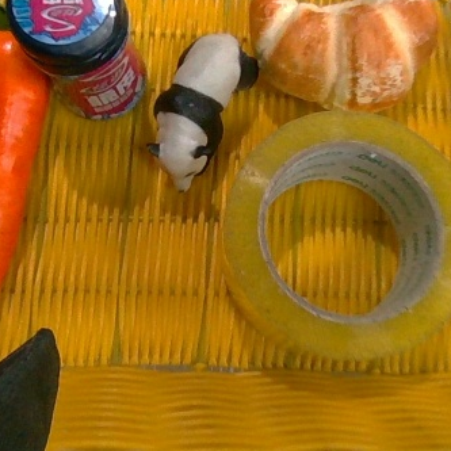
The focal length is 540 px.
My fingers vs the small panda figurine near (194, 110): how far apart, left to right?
left: 2.0 centimetres
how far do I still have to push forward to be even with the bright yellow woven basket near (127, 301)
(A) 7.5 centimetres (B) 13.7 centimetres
B
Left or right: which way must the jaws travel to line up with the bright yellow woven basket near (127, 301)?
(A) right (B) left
B
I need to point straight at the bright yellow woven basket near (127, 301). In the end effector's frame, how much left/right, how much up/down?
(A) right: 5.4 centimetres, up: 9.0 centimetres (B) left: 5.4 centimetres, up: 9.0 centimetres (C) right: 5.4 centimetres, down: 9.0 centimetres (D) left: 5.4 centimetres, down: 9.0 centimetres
D
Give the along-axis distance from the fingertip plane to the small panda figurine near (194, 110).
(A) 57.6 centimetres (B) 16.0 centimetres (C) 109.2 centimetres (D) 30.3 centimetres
B
